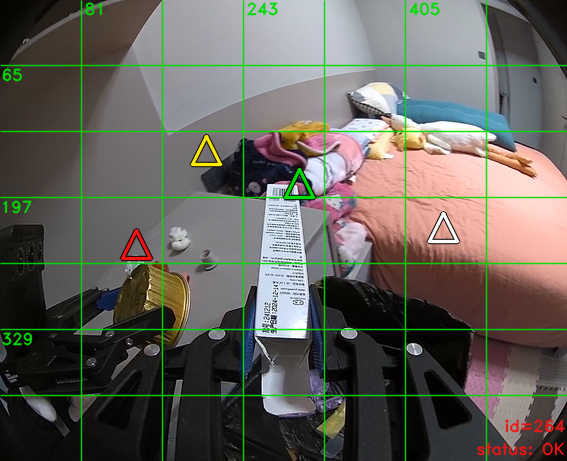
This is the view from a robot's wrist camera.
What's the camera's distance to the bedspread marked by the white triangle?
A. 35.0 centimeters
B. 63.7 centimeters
B.
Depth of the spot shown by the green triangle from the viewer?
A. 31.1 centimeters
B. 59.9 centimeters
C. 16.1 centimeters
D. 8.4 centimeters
B.
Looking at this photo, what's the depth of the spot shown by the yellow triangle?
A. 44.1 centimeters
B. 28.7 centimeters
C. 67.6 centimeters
C.
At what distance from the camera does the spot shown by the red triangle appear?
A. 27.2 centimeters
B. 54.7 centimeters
B.
